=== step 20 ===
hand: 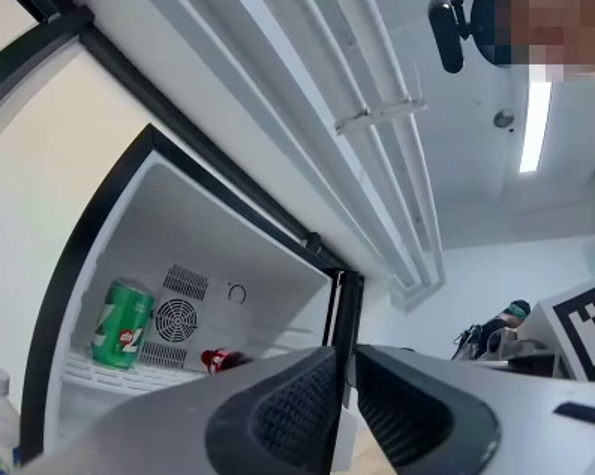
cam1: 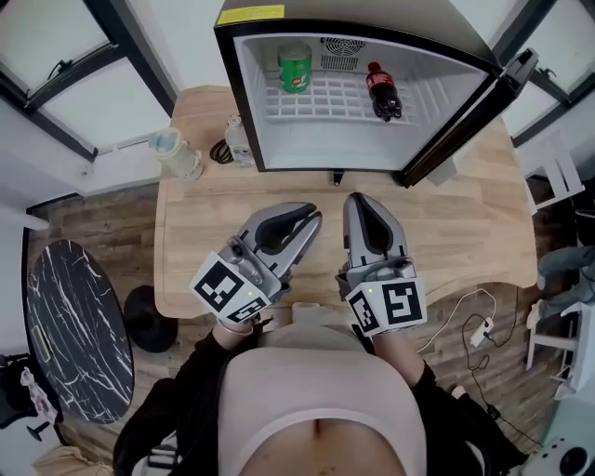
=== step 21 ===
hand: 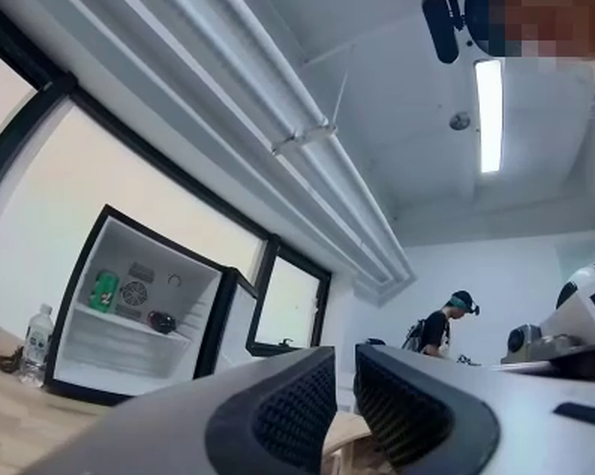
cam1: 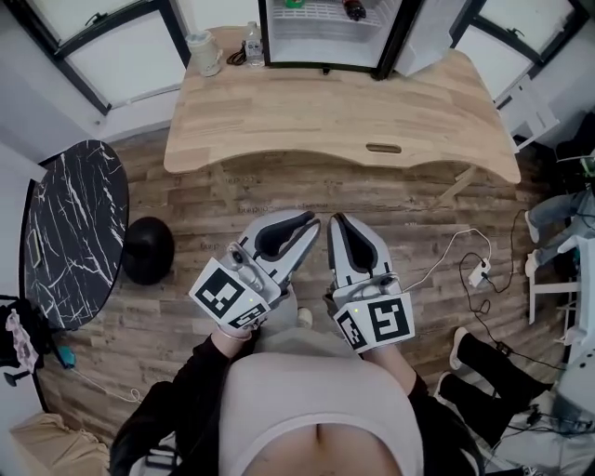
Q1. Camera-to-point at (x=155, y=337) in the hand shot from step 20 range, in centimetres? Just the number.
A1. 36.6

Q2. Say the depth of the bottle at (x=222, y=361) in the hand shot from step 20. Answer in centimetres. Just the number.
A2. 35.3

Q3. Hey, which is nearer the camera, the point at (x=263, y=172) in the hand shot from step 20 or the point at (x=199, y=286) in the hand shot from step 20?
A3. point at (x=199, y=286) in the hand shot from step 20

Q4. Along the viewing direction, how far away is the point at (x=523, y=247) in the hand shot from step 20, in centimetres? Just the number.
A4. 206.3

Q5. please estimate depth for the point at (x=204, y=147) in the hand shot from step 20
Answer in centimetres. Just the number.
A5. 98.9

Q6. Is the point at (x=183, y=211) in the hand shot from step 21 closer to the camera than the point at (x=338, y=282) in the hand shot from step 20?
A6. No.

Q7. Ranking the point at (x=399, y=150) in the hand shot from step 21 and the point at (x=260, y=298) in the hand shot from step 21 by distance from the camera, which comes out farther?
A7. point at (x=399, y=150) in the hand shot from step 21

